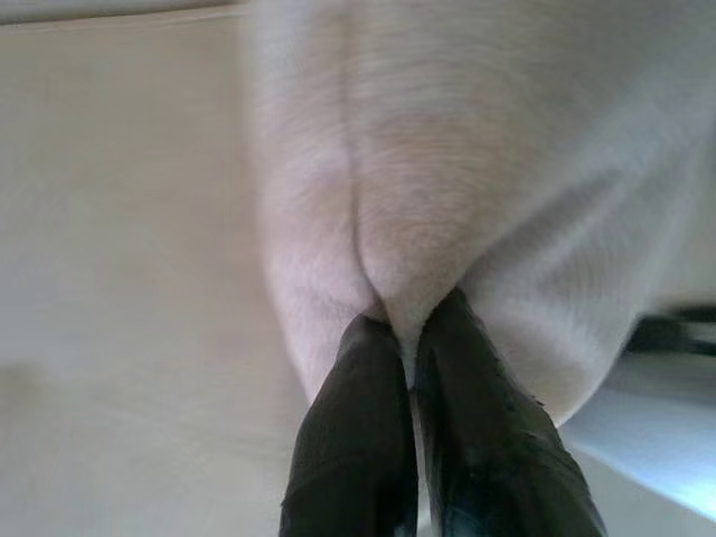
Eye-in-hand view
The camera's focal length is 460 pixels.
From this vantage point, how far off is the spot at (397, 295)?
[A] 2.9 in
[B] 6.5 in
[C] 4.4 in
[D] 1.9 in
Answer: [A] 2.9 in
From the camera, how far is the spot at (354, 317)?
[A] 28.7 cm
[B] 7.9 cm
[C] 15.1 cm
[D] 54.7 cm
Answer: [B] 7.9 cm
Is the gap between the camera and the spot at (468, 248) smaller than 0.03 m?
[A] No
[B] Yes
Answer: [A] No
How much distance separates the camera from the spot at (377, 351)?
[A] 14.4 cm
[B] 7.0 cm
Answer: [B] 7.0 cm
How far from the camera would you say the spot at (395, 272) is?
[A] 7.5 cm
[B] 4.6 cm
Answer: [A] 7.5 cm
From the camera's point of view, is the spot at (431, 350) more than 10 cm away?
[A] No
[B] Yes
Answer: [A] No
